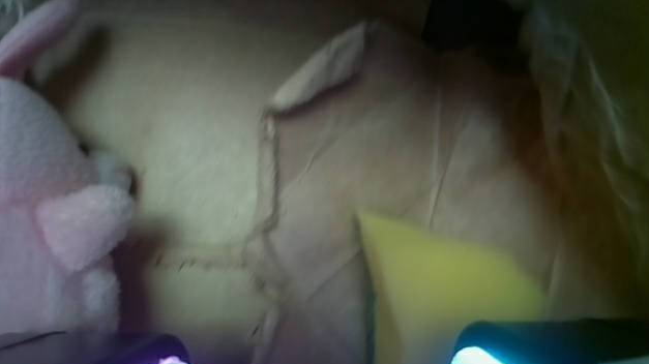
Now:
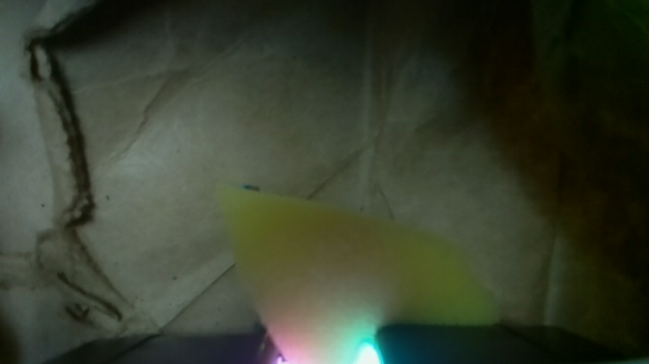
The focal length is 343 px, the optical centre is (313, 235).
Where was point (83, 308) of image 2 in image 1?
[260, 283]
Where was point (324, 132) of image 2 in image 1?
[412, 175]
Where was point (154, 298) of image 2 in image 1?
[305, 278]
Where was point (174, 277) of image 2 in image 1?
[317, 265]
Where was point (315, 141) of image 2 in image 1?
[406, 180]
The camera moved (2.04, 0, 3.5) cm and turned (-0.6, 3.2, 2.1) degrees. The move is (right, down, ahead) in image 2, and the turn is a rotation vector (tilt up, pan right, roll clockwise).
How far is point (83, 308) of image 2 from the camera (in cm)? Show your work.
Same point in image 1: (260, 283)
Lens distortion: too large to triangulate
Depth by eye ≈ 5.6 cm
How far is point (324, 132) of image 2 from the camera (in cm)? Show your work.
Same point in image 1: (412, 175)
Lens distortion: small
With the camera's turn undone = (412, 175) rotated by (0.6, -3.2, -2.1) degrees = (389, 169)
Parallax in x = 389 − 324 = 65 px
Pixels from centre = 389 − 313 = 76 px
Depth = (focal length × move right − pixels from centre × move ahead) ÷ parallax = (343 × 2.04 − 76 × 3.5) ÷ 65 = (699.72 − 266) ÷ 65 = 433.72 ÷ 65 = 6.7 cm
